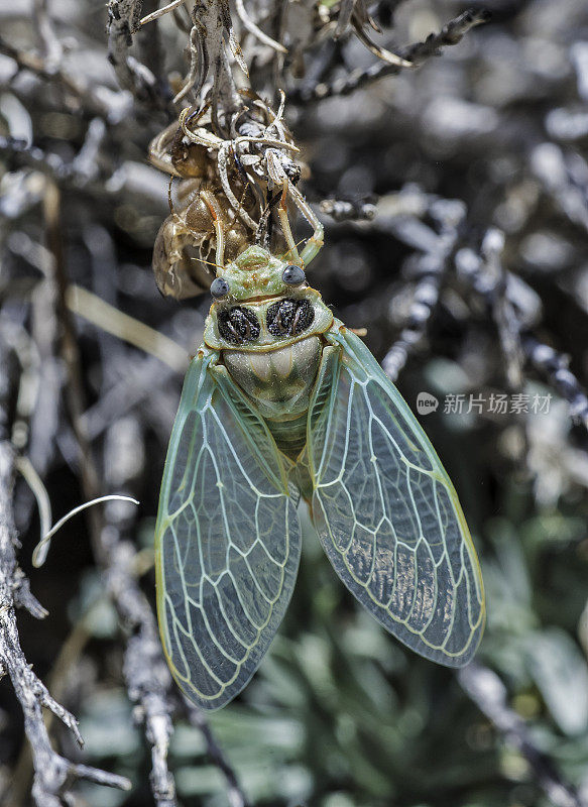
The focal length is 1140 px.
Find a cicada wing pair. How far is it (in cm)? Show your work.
Pixel: (262, 531)
Opposite edges: (156, 549), (456, 497)
Size in the image = √((456 - 156)² + (549 - 497)²) = 304 px
Real size ≈ 2.5 cm
Distance = focal length × real size / size in the image = 1140 × 2.5 / 304 = 9.4 cm
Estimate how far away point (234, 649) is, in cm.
9.3
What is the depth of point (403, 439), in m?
0.093
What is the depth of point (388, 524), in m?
0.094
